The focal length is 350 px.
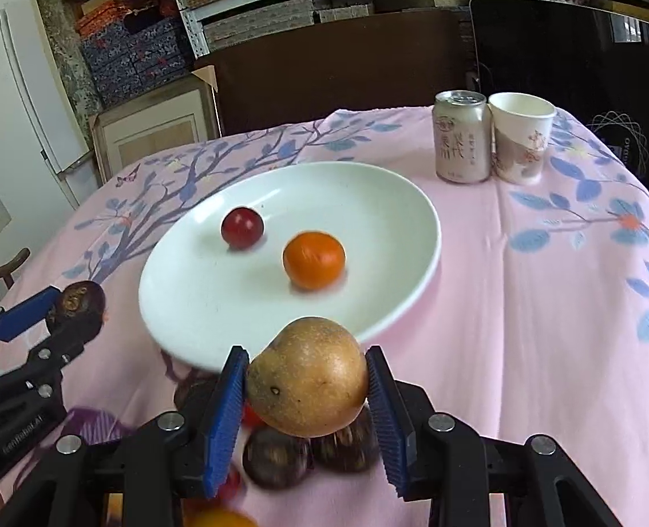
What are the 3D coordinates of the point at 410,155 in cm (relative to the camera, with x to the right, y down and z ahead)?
(10.9, -13.6, 42.3)

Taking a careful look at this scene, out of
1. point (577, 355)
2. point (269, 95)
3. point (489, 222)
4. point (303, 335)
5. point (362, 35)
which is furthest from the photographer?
point (269, 95)

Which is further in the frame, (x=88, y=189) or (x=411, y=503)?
(x=88, y=189)

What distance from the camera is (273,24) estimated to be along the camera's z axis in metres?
0.990

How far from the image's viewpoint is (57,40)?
0.964 meters

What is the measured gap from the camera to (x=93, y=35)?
1.057 m

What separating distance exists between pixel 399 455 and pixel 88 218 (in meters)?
0.618

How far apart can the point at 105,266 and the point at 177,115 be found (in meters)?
0.969

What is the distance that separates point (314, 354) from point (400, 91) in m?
1.106

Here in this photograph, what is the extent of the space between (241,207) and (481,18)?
0.918 metres

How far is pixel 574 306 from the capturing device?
0.670 feet

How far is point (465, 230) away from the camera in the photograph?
0.300 metres

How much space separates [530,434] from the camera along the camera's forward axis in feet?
0.515

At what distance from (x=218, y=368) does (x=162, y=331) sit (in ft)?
0.226

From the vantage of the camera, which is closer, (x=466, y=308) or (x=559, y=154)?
(x=466, y=308)

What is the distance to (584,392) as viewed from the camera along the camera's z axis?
0.523 feet

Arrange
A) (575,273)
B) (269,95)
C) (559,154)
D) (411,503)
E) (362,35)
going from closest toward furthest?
(411,503)
(575,273)
(559,154)
(362,35)
(269,95)

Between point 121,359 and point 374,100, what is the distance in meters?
1.050

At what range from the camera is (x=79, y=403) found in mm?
233

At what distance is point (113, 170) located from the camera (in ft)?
4.239

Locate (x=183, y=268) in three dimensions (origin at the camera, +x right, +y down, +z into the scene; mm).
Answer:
(-136, 4, 322)

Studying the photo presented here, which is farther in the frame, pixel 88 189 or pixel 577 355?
pixel 88 189

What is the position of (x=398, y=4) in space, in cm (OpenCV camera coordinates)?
(25.9, -86.5, 93.1)
